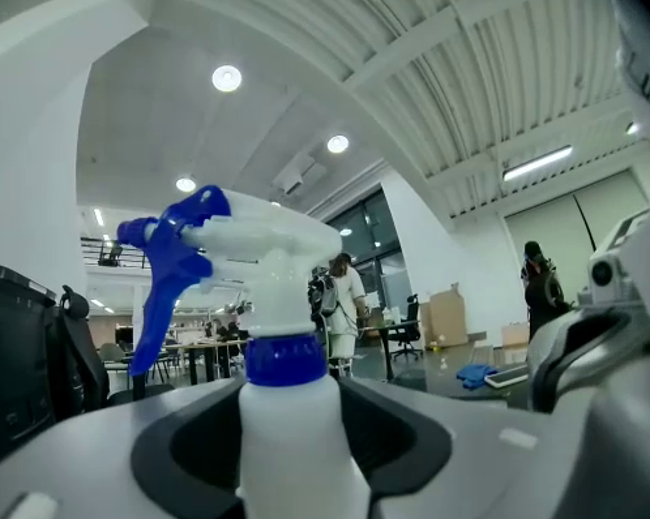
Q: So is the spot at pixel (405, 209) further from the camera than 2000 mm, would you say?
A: yes
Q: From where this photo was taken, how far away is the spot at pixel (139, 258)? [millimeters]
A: 4002 mm
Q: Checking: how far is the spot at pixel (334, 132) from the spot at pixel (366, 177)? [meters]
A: 1.609 m
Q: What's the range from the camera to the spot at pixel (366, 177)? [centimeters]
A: 561.1 cm
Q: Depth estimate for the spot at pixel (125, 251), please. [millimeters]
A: 3824 mm
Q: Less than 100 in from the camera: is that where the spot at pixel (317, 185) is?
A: no
